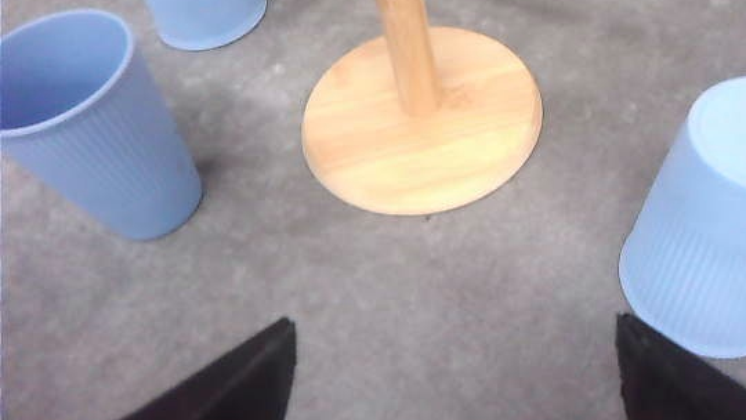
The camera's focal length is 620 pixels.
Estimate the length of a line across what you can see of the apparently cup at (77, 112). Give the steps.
Real span ≈ 12.2 cm
Opposite edges: (33, 20), (137, 237)
Apparent span = √((137 - 33)² + (237 - 20)²) = 241 px
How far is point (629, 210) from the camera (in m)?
0.340
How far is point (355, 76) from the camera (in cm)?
40.6
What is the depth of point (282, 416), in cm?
11.7
